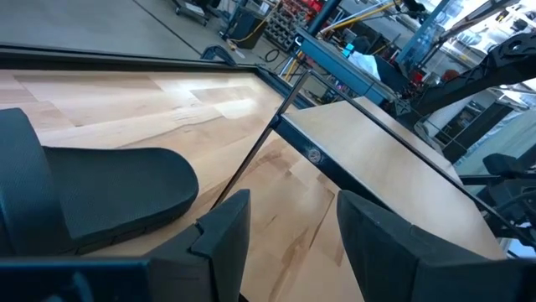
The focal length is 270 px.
### How far across, left or right, is the black slide at (117, 195) from the jaws?
1: left by 12.2 cm
2: right by 12.2 cm
1

### How far ahead of the fingertips, along the gripper's axis, is the black slide at (117, 195)?
1: 15.9 cm
2: 7.8 cm
3: 3.9 cm
4: 1.9 cm
2

